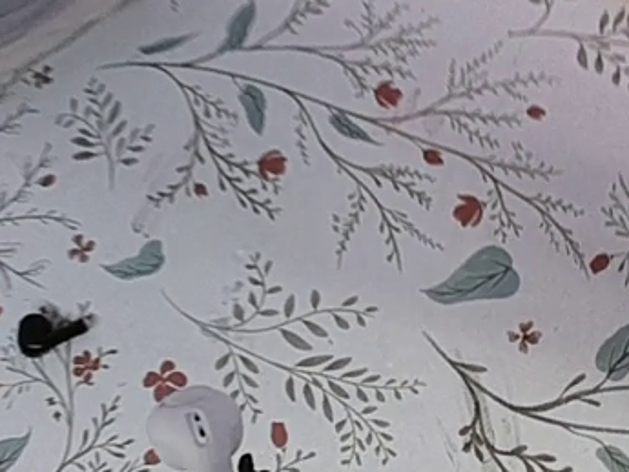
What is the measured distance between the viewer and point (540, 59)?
229 mm

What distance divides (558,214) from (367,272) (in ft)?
0.241

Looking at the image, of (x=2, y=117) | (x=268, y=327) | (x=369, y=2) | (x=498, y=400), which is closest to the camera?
(x=498, y=400)

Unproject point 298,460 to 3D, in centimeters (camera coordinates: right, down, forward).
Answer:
(-0.4, 8.0, 21.3)

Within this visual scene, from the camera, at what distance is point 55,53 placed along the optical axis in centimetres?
27.5

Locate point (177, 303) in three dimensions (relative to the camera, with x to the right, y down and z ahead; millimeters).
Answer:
(-52, 26, 235)

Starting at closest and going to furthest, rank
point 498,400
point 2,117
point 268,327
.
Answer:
point 498,400, point 268,327, point 2,117

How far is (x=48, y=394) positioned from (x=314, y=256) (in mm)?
124

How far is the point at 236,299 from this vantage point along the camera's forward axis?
0.757ft

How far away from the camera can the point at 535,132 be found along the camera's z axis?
0.224 m

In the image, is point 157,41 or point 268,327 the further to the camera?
point 157,41

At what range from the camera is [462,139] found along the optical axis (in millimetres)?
229

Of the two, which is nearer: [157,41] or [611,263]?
[611,263]

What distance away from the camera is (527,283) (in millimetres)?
213

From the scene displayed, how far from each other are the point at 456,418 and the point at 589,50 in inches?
5.87

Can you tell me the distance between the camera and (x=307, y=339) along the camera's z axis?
22.3 cm

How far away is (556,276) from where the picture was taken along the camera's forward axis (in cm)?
21.1

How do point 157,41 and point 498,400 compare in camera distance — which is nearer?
point 498,400

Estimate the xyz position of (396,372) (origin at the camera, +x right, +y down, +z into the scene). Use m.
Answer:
(0.029, 0.048, 0.214)

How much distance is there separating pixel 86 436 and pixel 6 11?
21.3 centimetres

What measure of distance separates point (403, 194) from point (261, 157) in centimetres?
5.8

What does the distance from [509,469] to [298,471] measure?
7.4cm

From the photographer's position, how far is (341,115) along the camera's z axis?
0.787 feet
